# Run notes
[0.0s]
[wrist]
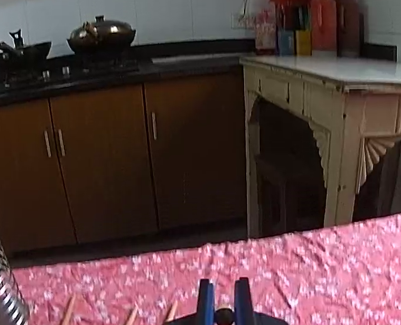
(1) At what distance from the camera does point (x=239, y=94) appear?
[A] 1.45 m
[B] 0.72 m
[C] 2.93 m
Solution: A
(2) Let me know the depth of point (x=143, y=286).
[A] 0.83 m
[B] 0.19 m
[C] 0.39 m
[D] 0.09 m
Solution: C
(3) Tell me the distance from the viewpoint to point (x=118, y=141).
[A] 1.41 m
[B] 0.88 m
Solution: A
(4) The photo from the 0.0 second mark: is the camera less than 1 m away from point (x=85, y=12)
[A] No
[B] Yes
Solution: A
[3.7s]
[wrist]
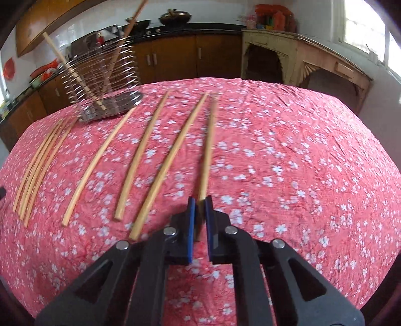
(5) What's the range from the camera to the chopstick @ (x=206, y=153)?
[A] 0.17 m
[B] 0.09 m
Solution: A
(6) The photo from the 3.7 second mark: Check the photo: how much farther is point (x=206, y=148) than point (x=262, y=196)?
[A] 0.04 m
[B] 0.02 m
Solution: A
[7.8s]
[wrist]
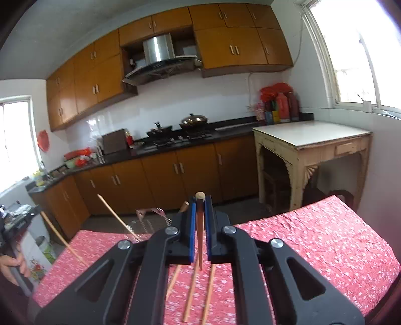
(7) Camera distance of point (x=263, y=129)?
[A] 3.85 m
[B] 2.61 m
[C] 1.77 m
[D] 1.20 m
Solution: D
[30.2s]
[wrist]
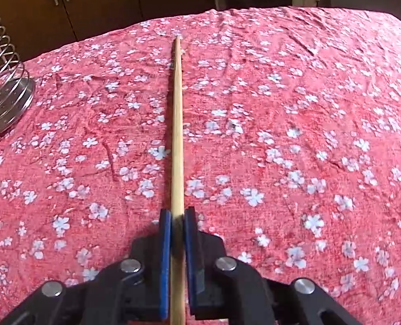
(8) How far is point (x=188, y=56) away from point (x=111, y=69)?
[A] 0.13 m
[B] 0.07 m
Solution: B
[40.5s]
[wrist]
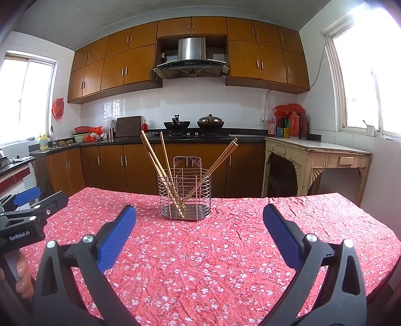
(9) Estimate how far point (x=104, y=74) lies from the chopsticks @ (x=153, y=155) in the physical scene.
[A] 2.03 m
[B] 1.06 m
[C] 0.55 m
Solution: A
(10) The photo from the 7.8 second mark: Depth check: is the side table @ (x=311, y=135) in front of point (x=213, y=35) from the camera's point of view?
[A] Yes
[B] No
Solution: A
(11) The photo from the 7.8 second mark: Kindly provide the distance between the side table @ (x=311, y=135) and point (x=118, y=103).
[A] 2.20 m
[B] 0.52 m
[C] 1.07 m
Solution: A
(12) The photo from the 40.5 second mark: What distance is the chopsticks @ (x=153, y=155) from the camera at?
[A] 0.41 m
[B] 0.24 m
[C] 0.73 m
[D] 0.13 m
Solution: A
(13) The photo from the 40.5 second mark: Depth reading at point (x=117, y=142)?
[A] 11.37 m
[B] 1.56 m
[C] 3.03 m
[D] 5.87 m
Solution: B
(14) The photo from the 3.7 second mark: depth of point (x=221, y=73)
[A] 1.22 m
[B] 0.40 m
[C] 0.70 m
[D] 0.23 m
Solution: A
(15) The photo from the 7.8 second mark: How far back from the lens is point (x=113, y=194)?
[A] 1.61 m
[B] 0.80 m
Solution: A
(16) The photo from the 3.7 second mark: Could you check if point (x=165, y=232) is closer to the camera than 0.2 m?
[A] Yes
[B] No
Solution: A
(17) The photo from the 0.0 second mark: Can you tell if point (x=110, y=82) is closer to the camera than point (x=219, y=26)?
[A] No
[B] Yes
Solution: B
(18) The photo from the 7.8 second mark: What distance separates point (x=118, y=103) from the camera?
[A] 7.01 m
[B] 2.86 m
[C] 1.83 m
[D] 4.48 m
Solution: C
